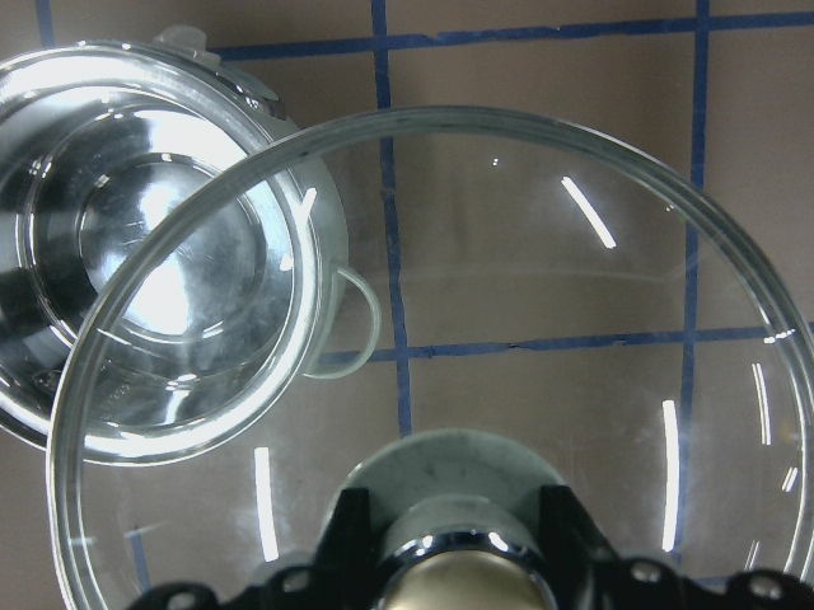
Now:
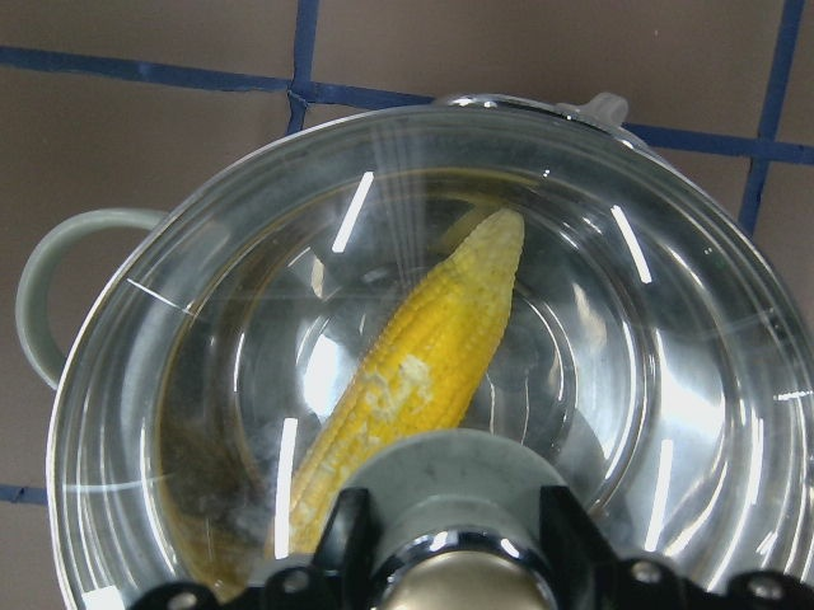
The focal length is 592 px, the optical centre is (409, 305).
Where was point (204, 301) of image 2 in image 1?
out of view
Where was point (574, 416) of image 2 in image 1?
[266, 251]
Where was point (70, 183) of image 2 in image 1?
out of view
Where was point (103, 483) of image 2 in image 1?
out of view
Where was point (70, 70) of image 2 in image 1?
out of view
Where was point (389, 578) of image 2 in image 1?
moved
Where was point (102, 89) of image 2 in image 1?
out of view
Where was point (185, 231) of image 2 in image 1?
out of view
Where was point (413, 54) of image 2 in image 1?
[119, 25]
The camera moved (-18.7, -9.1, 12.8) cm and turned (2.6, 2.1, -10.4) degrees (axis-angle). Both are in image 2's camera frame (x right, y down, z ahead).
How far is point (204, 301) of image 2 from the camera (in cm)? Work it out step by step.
Match in image 1: out of view, so can't triangulate
Depth by eye ≈ 20.9 cm
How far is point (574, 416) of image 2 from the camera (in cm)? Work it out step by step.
Match in image 1: (266, 251)
Lens distortion: small
With the camera's turn undone = (266, 251) rotated by (-2.6, -2.1, 10.4) degrees = (253, 250)
Shift in x = 253 − 574 = -321 px
Pixels from centre = 253 − 409 = -156 px
Depth = (focal length × move right − pixels from centre × move ahead) ÷ shift = (592 × (-18.7) − (-156) × 12.8) ÷ (-321) = (-11070.4 − (-1996.8)) ÷ (-321) = -9073.6 ÷ (-321) = 28.3 cm
